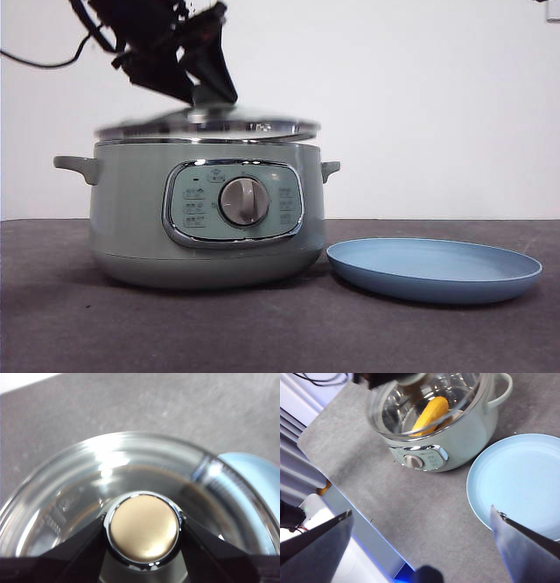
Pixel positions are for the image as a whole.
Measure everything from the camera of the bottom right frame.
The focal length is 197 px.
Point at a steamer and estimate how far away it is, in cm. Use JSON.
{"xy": [464, 439], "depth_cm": 34.5}
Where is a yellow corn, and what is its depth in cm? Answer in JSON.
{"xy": [429, 415], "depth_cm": 41.0}
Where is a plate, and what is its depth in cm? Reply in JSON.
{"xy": [519, 482], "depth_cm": 36.0}
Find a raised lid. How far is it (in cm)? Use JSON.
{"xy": [389, 412], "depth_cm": 43.1}
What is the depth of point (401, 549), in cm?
40.2
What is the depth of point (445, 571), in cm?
35.0
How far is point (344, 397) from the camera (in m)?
0.77
